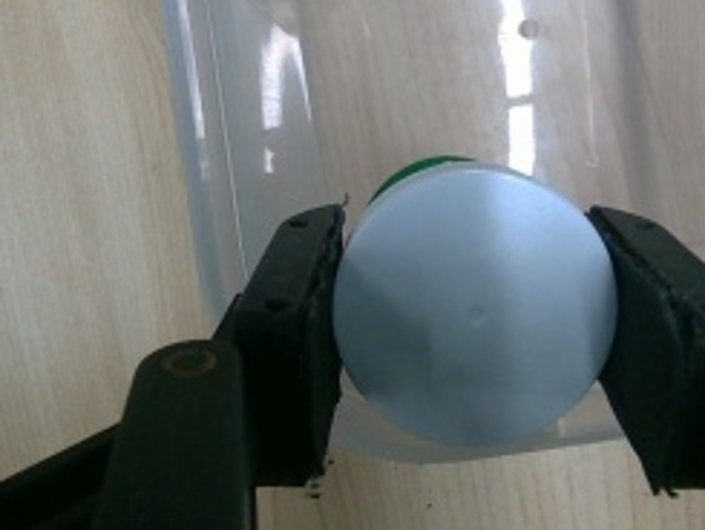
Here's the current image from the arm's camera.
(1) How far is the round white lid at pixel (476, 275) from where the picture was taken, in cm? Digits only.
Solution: 8.6
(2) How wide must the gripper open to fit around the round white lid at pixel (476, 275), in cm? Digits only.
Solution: 3.9
